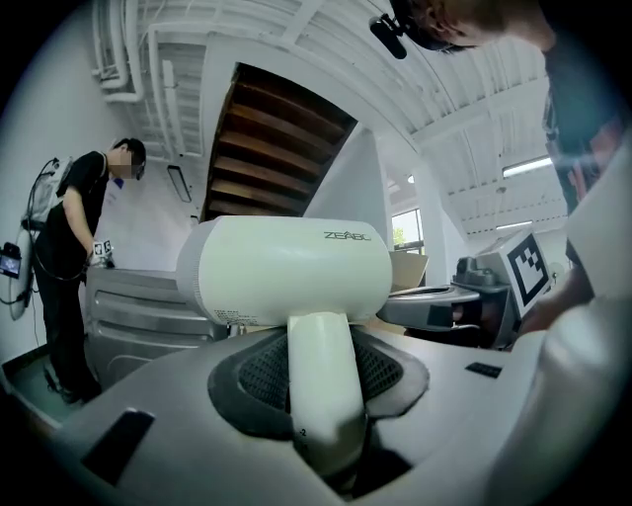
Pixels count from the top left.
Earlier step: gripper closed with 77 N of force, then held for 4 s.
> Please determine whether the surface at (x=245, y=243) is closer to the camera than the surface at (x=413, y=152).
Yes.
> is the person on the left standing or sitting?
Standing
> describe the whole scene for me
A pale, T-shaped object like a hair dryer is right in front of the camera, with grey and black gripper parts around it. A person in black is on the left, another leans in at the upper right, and a block with a black and white square marker is on the right. Behind them is a white room with exposed ceiling beams, pipes and the brown underside of what looks like a staircase.
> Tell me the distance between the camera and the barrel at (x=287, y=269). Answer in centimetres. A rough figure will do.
7 cm.
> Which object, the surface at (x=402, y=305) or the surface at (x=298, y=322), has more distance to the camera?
The surface at (x=402, y=305).
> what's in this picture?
A wide fisheye view of a pale hair-dryer-shaped object with a thick barrel and a handle, close to the camera in a white room with people nearby.
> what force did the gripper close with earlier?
77 N
